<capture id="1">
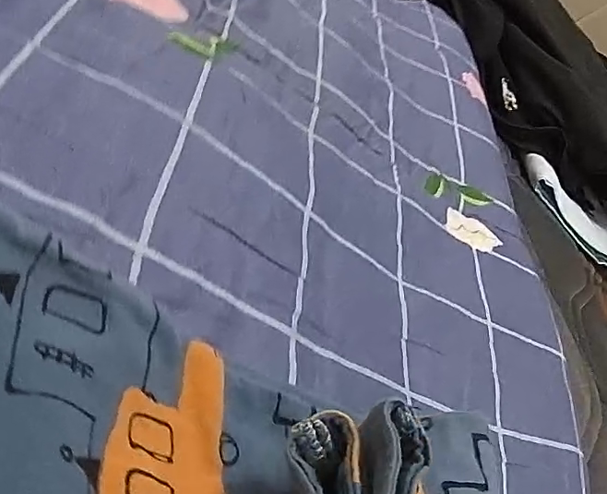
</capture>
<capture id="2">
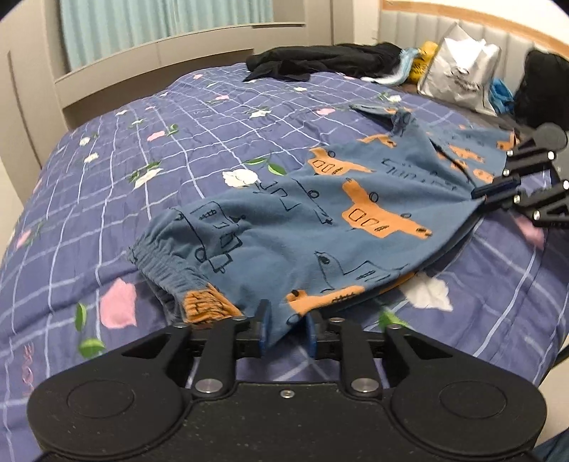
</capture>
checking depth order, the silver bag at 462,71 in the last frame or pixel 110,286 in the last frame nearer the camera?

That would be pixel 110,286 in the last frame.

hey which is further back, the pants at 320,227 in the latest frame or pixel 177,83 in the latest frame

The farther one is pixel 177,83 in the latest frame.

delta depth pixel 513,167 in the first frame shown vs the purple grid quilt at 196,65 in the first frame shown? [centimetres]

by 50.7 centimeters

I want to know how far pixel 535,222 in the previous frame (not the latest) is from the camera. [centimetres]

73.9 centimeters, roughly.

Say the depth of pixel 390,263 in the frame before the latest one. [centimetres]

Roughly 33.9 centimeters from the viewpoint.

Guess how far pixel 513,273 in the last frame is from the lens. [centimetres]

18.0 centimeters.

